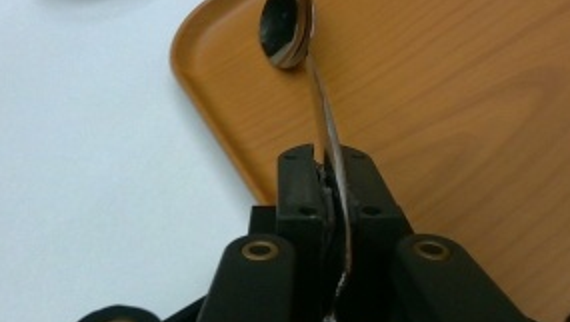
[request] Find the depth of the surface at (513, 195).
[reply] 14.3cm
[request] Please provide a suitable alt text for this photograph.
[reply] A black robotic gripper holds a metal spoon by its handle above a brown wood-grained tray on a white surface.
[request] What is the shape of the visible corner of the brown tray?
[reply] The visible corner of the tray is rounded.
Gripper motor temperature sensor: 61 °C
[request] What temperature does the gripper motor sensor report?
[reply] 61 °C
[request] Depth estimate for the surface at (103, 249), please.
[reply] 19.0cm
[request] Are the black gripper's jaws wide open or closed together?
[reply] The gripper's jaws are closed together.
[request] distance from camera to the metal spoon seen at (295, 33)?
[reply] 18.9cm
